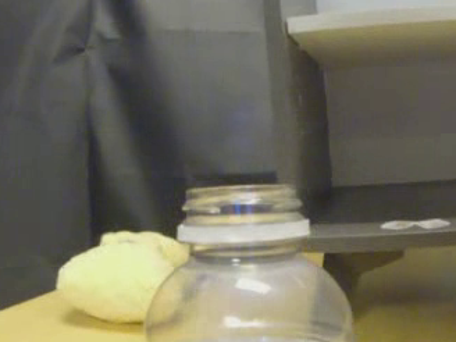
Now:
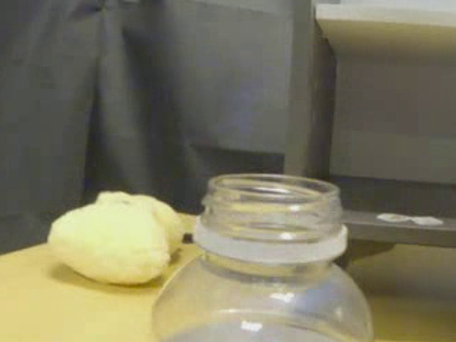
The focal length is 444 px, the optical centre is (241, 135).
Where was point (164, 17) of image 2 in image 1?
[148, 49]
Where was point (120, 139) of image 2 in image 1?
[121, 178]
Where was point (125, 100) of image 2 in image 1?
[122, 136]
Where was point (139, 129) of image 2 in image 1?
[139, 166]
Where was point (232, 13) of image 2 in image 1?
[214, 36]
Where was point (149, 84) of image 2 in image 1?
[142, 117]
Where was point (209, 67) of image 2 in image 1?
[199, 93]
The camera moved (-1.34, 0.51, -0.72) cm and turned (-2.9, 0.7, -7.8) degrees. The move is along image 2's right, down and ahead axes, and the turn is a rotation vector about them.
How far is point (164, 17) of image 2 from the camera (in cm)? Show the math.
In image 1: (148, 49)
Lens distortion: too large to triangulate
Estimated depth ≈ 88.4 cm
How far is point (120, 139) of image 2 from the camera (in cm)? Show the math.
In image 1: (121, 178)
Lens distortion: too large to triangulate
Estimated depth ≈ 90.5 cm
